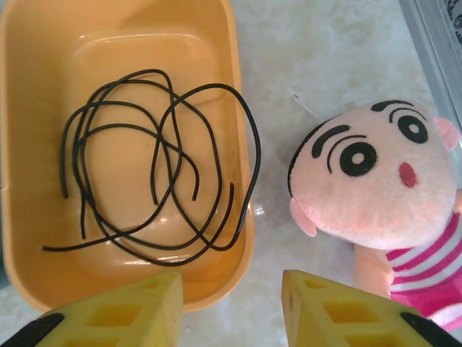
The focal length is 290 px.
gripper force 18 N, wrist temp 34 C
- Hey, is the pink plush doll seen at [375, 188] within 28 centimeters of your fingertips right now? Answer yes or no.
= yes
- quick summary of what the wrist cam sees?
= A yellow-orange bin with loose black cables and a plush doll beside it sit on a pale marbled surface, with yellow gripper fingers at the bottom edge.
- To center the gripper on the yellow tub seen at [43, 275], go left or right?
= left
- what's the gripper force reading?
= 18 N
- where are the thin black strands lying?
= They're in the yellow-orange bin.
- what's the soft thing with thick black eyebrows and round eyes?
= a plush doll
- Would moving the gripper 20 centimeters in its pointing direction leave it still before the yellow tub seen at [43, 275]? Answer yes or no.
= no
